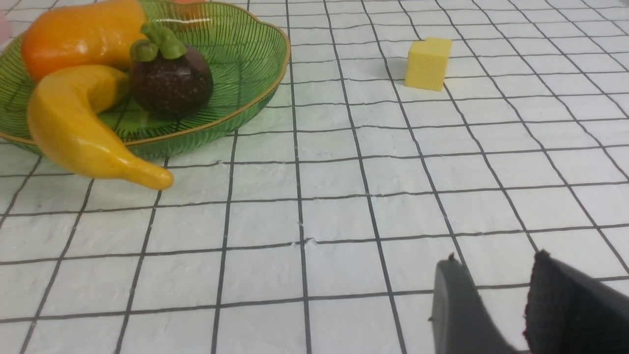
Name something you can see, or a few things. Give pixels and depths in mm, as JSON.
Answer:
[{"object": "plate", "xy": [245, 64], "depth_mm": 445}]

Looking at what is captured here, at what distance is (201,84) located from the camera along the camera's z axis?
0.366 meters

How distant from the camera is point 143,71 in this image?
33.8 centimetres

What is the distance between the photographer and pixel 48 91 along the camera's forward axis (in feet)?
0.966

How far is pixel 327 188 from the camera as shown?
32.7 centimetres

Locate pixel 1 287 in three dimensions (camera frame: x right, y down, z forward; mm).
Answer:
(-189, 60, 261)

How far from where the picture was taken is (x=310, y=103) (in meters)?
0.412

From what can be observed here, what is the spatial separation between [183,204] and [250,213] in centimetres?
4.9

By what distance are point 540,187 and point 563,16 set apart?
0.347 m

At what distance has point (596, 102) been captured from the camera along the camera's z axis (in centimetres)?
41.6

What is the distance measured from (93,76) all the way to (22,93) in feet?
0.303

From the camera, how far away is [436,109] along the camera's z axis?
406mm

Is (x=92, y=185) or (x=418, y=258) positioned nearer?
(x=418, y=258)

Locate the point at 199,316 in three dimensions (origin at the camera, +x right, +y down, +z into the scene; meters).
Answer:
(-0.069, 0.073, 0.249)

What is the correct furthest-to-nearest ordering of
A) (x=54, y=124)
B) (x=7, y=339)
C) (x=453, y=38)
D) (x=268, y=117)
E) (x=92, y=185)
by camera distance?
(x=453, y=38) > (x=268, y=117) > (x=92, y=185) > (x=54, y=124) > (x=7, y=339)

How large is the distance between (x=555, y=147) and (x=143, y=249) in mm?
321

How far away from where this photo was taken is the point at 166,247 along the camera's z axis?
28.5 centimetres

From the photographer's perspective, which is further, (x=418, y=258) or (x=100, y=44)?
(x=100, y=44)
